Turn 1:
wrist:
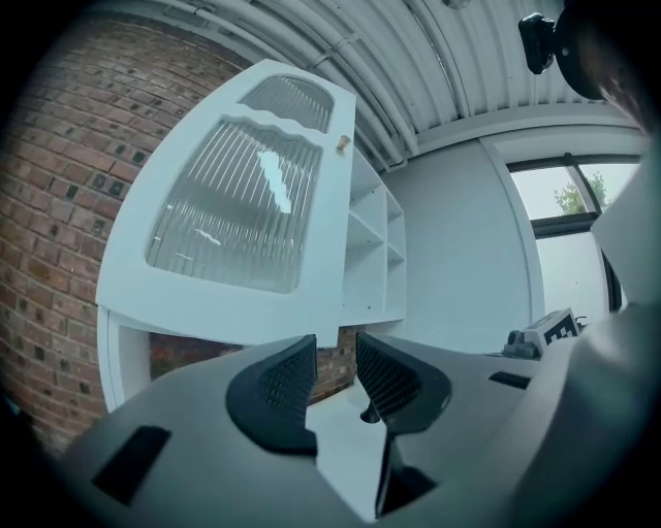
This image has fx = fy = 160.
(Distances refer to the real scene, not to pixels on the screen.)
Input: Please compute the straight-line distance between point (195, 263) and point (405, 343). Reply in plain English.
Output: Somewhere around 24.4 centimeters.
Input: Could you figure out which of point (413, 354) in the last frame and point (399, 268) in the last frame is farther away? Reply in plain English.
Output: Point (399, 268) in the last frame sits farther back.
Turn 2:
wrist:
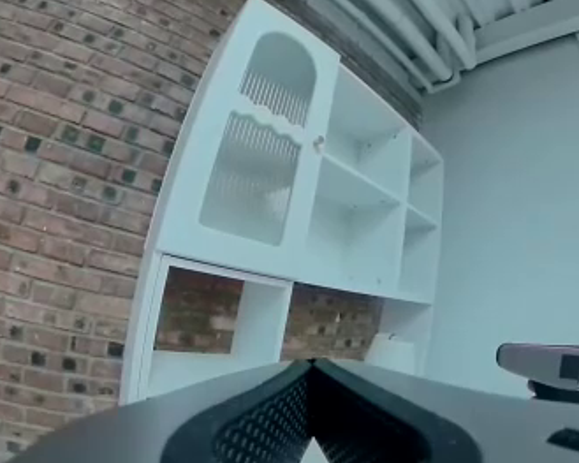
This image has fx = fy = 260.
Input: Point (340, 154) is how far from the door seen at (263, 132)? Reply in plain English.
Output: Somewhere around 55.1 centimeters.
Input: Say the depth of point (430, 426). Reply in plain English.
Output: 5.4 centimeters, roughly.
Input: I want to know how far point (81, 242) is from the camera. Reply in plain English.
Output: It's 59.5 centimeters away.
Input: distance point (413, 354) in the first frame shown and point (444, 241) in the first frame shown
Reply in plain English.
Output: Around 125.3 centimeters, point to point.
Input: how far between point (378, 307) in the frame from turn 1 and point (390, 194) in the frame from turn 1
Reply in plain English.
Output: Close to 60.0 centimeters.
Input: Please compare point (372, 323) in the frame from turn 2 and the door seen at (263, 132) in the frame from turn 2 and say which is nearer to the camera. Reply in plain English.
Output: The door seen at (263, 132) in the frame from turn 2.
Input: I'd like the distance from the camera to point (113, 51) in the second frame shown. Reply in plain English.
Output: I'd say 63.5 centimeters.
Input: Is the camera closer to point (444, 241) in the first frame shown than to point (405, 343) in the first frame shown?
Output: no
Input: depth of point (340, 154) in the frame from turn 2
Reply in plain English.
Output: Point (340, 154) in the frame from turn 2 sits about 102.7 centimeters away.
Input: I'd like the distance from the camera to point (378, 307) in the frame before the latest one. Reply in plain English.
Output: Somewhere near 57.5 centimeters.
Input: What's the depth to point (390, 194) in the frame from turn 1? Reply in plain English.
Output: That's 78.0 centimeters.
